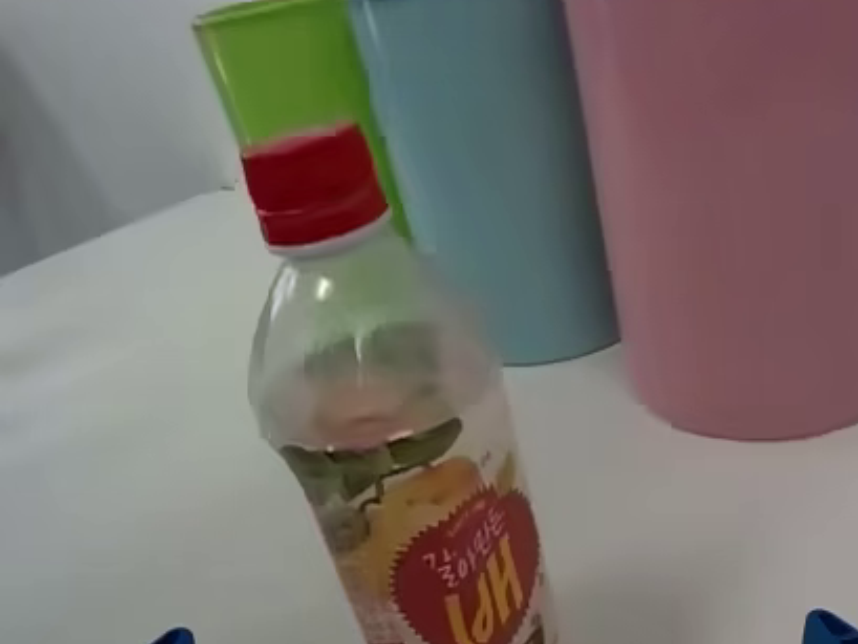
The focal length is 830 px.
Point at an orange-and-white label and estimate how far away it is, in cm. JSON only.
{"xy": [410, 489], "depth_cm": 21.1}
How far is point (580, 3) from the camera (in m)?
0.348
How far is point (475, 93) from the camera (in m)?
0.439
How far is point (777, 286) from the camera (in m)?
0.363
